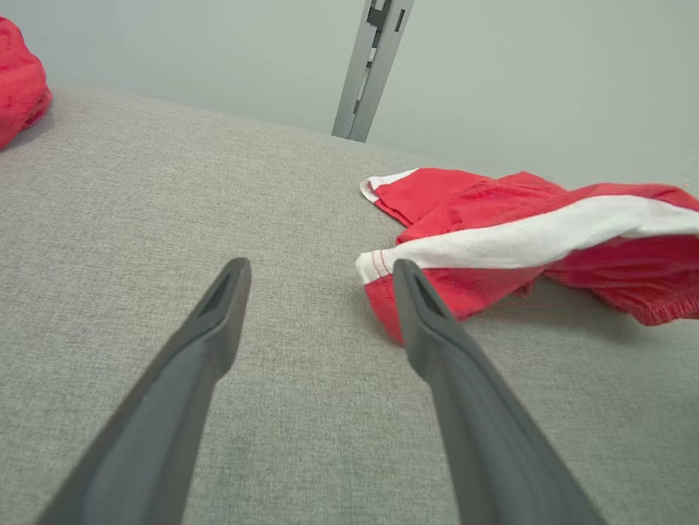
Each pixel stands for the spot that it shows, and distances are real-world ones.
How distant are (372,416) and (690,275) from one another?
0.215 meters

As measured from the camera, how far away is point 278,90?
0.648 metres

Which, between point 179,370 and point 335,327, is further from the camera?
point 335,327

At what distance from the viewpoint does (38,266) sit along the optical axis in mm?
171

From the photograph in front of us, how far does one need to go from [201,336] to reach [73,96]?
0.400m

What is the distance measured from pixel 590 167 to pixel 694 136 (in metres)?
0.242

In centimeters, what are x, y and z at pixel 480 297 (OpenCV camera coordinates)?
(7.8, 2.1, 22.0)

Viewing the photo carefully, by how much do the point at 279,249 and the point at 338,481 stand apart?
0.137 metres

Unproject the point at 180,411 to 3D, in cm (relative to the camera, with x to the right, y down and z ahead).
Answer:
(-3.0, 2.7, 6.2)

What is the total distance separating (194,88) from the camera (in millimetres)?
623

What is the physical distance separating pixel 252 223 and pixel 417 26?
1.872 feet

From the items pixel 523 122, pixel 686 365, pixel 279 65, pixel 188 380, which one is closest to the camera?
pixel 188 380

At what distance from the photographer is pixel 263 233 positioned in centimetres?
24.1

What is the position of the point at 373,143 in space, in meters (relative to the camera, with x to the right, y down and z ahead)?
(0.051, -0.251, 0.749)

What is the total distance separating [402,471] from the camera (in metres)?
0.165

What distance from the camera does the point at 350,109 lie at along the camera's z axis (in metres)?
0.696

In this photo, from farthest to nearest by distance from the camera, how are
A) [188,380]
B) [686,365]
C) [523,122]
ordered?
1. [523,122]
2. [686,365]
3. [188,380]

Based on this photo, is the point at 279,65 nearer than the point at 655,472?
No

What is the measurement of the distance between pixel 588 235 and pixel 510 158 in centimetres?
70.1

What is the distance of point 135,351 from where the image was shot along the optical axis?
160mm

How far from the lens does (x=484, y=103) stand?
729 millimetres

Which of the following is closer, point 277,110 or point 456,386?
point 456,386

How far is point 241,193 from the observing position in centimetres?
26.6
